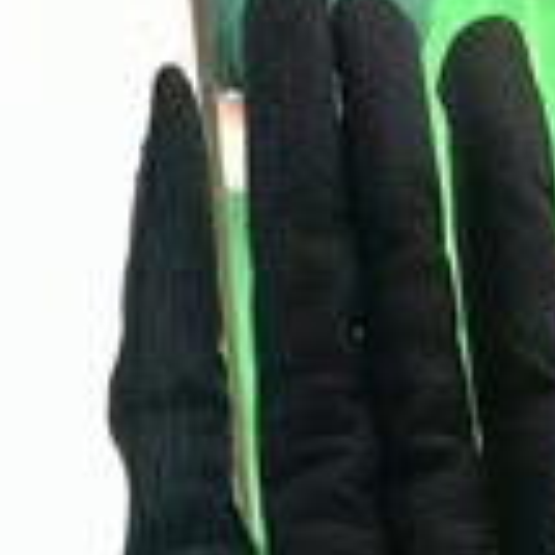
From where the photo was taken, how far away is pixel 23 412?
0.757ft

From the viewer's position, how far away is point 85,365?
273mm

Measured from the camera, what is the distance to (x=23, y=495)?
8.94 inches

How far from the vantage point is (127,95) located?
338 mm

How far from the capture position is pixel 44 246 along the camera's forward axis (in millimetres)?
251

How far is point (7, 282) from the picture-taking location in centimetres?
22.9

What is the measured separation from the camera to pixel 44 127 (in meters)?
0.259

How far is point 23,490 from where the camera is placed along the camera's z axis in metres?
0.227

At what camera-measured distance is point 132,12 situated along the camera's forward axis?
35.5cm
